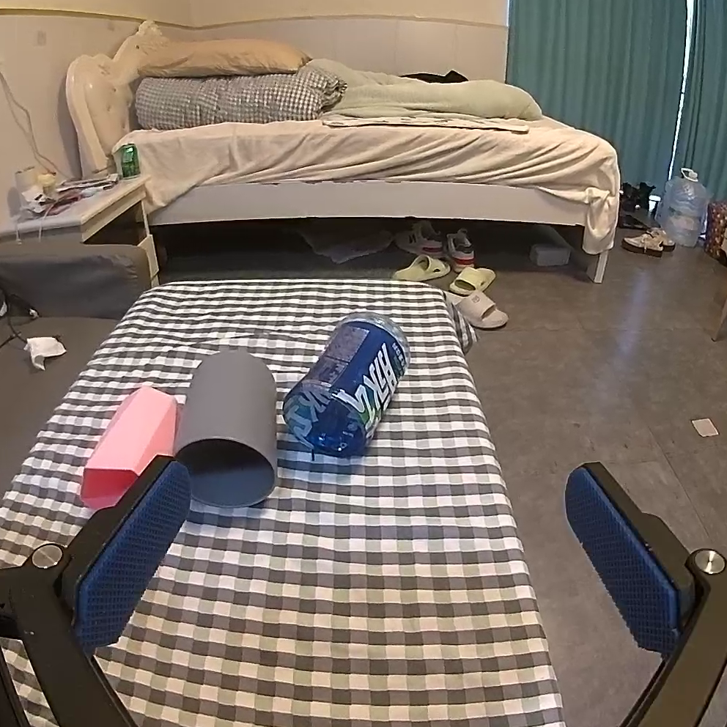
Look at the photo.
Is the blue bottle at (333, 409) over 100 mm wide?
no

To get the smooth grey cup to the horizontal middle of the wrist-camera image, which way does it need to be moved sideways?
right

